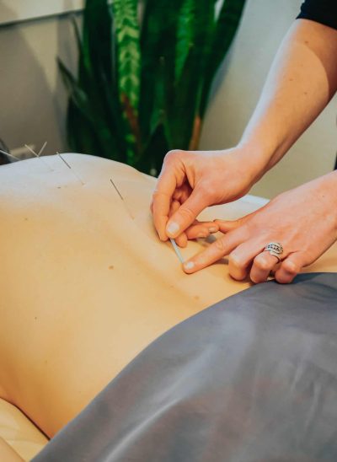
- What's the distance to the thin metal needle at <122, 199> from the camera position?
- 101.7 cm
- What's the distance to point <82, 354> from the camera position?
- 86.8 cm
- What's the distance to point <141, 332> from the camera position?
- 86.2 cm
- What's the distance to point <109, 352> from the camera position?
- 85.8 cm
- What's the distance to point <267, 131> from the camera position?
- 108.8 cm
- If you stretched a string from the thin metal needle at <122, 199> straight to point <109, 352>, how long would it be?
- 22.0 cm
